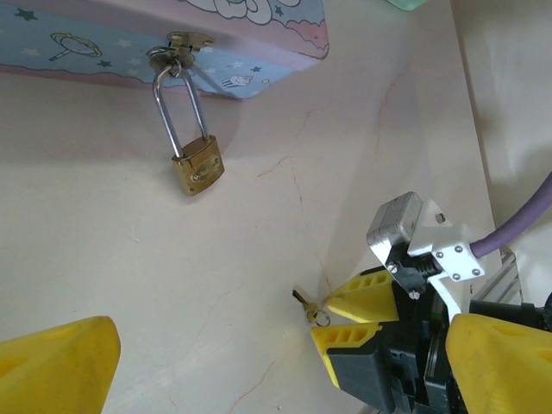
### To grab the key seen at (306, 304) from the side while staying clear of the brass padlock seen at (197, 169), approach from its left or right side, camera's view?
right

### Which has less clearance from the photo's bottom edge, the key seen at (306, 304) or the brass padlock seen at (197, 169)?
the key

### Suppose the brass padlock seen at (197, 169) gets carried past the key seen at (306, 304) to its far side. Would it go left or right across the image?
right

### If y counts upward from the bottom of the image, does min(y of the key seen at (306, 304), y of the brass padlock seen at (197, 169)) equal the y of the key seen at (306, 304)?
yes

